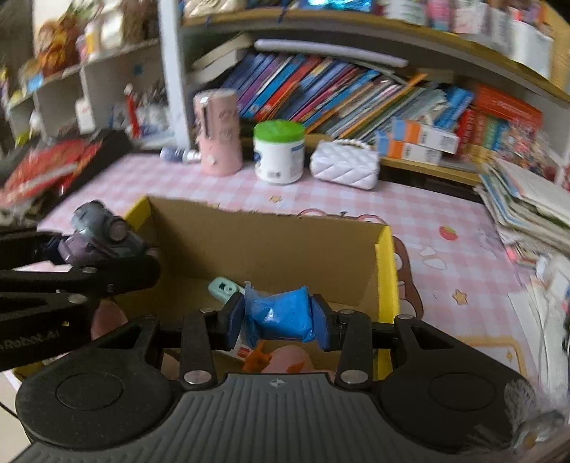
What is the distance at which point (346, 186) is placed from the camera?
1.635 feet

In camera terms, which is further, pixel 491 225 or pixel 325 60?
pixel 325 60

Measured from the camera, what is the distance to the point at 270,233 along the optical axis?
248 millimetres

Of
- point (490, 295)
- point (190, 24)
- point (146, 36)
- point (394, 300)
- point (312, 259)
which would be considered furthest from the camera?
point (146, 36)

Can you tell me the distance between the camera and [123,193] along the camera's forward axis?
1.628 feet

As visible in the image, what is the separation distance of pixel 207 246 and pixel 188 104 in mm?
438

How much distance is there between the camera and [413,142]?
48.4cm

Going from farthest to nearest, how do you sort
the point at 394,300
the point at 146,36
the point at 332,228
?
1. the point at 146,36
2. the point at 332,228
3. the point at 394,300

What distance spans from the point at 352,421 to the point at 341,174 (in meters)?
0.469

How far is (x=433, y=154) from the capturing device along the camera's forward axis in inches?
19.13

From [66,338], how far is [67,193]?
61.8cm

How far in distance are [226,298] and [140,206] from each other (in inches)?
5.34

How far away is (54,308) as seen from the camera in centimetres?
6.3

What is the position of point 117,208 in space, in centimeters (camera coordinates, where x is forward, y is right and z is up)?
(45.4, -31.0, 5.5)

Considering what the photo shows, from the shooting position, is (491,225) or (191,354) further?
(491,225)

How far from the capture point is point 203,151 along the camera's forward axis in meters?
0.509

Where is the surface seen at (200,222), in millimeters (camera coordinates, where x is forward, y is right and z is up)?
(258, -74, 14)

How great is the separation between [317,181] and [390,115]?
0.772 ft

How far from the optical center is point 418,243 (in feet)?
1.233

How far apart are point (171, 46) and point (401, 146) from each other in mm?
542

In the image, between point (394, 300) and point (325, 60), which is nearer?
point (394, 300)

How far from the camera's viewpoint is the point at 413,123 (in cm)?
46.5

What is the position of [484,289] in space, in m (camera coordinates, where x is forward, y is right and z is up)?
(0.298, 0.308, -0.078)
